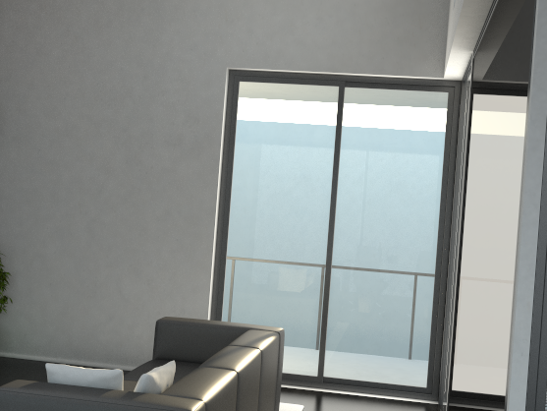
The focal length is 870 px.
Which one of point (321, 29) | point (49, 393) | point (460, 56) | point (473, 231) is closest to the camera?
point (49, 393)

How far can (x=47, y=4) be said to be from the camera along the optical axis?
7811mm

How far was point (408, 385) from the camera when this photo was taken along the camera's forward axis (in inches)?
292

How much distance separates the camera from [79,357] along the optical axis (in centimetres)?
773

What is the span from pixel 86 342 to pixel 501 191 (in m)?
5.10

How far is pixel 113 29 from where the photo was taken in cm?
771

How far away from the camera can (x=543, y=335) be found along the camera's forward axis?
8.98 ft

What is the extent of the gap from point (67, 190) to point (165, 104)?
3.85 feet

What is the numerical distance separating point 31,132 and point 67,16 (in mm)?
1088

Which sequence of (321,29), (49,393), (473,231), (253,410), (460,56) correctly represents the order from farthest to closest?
1. (321,29)
2. (460,56)
3. (253,410)
4. (473,231)
5. (49,393)

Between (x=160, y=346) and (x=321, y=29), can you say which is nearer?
(x=160, y=346)

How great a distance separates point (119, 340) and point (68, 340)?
476 mm

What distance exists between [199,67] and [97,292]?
2.18 meters

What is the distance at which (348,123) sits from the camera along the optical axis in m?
7.51

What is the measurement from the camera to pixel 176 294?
760 cm

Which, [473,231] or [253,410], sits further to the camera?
[253,410]

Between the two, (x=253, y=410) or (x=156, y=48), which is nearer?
(x=253, y=410)

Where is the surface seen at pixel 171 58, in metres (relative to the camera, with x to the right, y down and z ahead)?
(-0.90, -1.29, 7.62)

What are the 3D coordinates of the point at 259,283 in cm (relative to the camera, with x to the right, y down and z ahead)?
(-12, 68, 759)

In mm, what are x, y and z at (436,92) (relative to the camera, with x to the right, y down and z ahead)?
(1381, -954, 7398)

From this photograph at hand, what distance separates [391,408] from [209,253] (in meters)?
2.01

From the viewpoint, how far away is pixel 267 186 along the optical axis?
24.9ft

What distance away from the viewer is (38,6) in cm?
782
